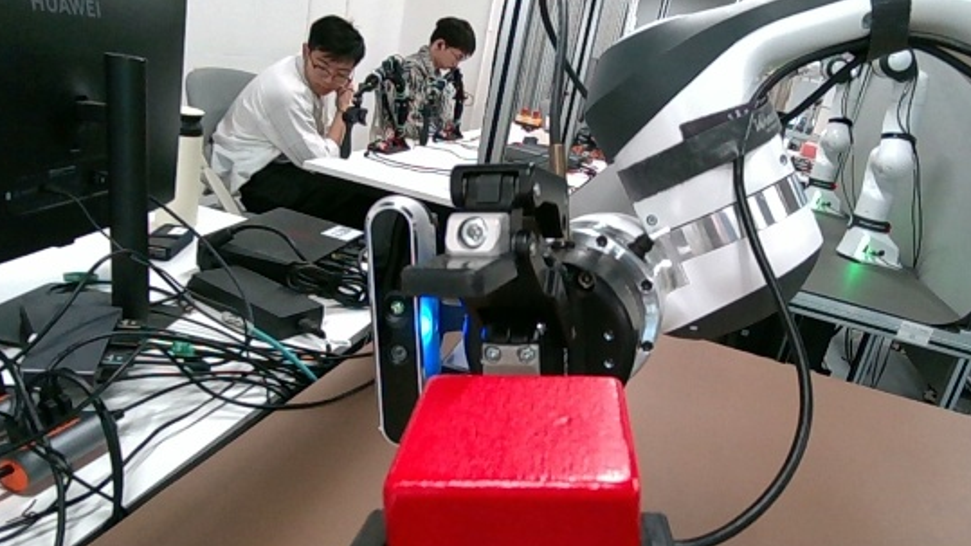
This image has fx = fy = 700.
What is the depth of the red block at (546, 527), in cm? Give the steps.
Physical span ≈ 4.9 cm
Edge pixels: (386, 527), (640, 527)
Span in the image = 640 - 386 = 254 px
Distance from the camera = focal length × physical span / span in the image = 700 × 4.9 / 254 = 13.5 cm
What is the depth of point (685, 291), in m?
0.37
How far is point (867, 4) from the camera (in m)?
0.36
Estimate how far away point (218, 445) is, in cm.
71.3
